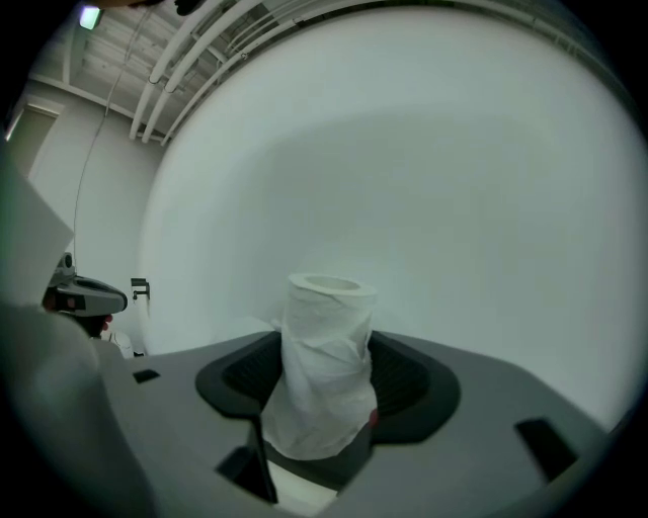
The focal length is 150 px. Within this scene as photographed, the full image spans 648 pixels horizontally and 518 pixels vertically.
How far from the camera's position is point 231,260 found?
0.216m

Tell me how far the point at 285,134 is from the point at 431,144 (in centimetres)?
20.3

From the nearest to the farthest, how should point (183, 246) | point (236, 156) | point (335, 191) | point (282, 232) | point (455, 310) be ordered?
1. point (455, 310)
2. point (335, 191)
3. point (282, 232)
4. point (236, 156)
5. point (183, 246)

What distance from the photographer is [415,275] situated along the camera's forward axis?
0.118 meters

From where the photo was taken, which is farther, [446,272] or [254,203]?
[254,203]

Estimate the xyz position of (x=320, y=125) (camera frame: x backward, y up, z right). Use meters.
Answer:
(-0.169, 0.180, -0.006)

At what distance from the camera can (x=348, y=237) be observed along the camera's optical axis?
144 millimetres

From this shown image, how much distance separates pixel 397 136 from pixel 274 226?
17.5cm

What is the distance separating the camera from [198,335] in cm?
25.8

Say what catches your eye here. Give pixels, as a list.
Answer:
- toilet paper roll (322,354)

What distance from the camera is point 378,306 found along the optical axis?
5.05 inches

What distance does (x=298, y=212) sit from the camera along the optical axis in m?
0.170

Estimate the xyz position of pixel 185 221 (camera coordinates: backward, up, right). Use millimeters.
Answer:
(-321, 100, -373)

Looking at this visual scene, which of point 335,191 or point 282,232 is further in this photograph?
point 282,232

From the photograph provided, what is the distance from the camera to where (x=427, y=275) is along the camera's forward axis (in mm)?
114

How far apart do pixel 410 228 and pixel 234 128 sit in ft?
1.441

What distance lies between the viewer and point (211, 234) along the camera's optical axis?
25.1 cm

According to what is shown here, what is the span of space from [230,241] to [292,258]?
0.128m
